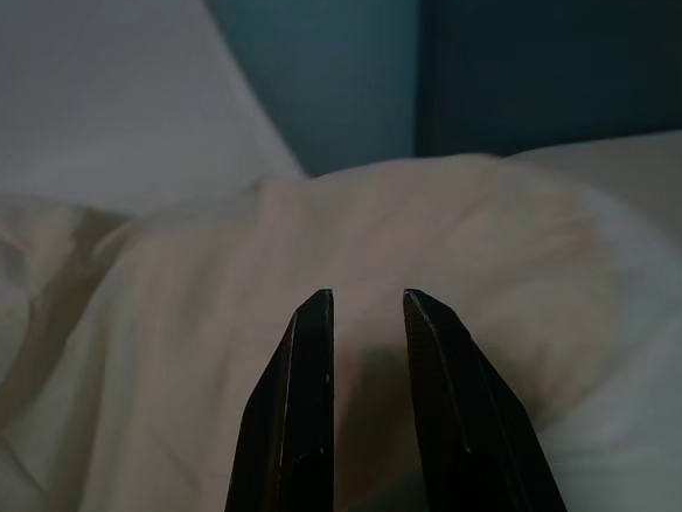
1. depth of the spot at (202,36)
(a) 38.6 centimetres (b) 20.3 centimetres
a
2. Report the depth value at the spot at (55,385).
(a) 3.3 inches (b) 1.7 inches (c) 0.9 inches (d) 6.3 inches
d
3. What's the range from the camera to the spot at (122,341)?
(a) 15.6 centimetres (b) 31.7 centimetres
a
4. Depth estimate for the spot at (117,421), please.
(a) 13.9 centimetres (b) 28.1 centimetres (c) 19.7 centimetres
a
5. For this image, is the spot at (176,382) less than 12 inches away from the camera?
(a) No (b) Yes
b
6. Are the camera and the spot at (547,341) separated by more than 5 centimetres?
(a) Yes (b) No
a
